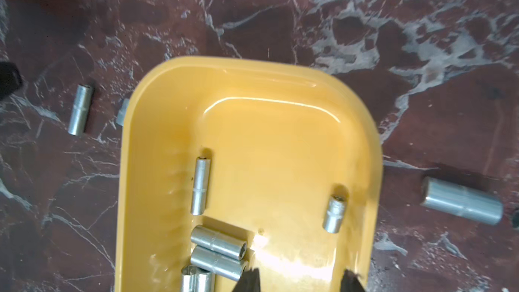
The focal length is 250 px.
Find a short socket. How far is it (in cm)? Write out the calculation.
Pixel: (336, 205)
Endpoints: (330, 232), (339, 196)
Size in the image = sqrt((339 - 330)^2 + (232 - 196)^2) = 37 px
Physical size ≈ 2.7 cm
Depth = focal length * physical size / size in the image = 250 * 2.7 / 37 = 18.2 cm
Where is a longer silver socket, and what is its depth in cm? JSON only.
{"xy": [457, 200], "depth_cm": 16.9}
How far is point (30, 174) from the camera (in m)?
0.277
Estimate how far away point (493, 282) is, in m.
0.184
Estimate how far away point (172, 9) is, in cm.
22.5
